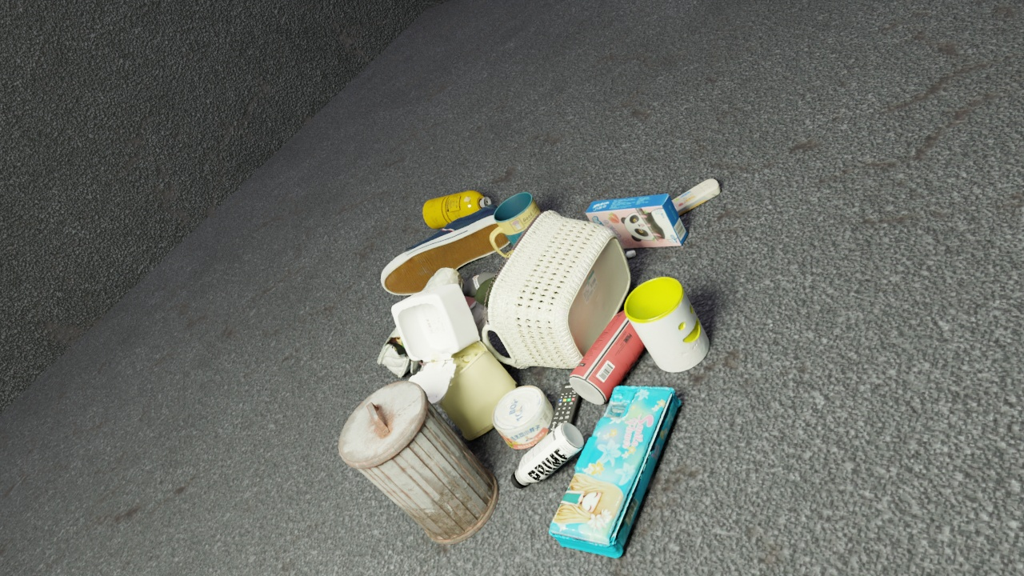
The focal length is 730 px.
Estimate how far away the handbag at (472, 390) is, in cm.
110.3
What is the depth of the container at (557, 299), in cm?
112.0
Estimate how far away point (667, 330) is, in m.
0.95
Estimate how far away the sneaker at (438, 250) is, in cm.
151.9
